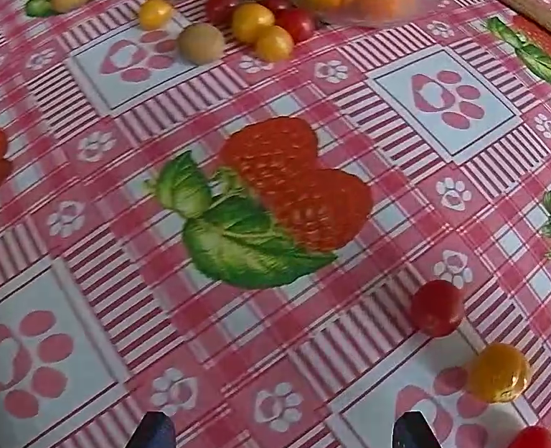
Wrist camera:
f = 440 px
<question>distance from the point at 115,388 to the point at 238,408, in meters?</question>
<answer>0.050 m or so.</answer>
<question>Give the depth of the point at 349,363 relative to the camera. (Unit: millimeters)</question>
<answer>That's 167 mm.</answer>
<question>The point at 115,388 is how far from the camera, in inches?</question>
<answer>Approximately 6.2 in.</answer>
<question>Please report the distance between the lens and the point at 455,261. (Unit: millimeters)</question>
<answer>I'd estimate 190 mm.</answer>
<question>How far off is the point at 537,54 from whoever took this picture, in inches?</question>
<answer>It's roughly 10.6 in from the lens.</answer>
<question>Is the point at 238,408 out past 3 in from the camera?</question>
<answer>Yes</answer>
